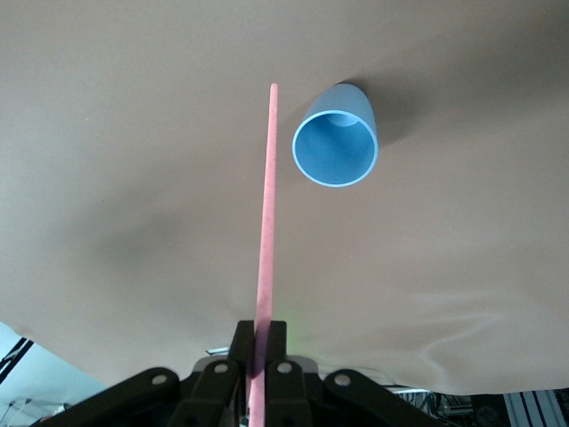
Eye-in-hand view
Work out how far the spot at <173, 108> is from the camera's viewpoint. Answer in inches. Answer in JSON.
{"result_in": 17.6}
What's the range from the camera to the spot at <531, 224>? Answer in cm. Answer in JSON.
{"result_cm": 44.5}
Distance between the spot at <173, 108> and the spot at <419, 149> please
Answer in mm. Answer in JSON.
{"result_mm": 308}
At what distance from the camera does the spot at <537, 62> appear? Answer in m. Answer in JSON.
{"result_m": 0.331}
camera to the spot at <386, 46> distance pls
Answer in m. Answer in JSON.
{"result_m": 0.350}
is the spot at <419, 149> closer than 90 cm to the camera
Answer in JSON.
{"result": true}
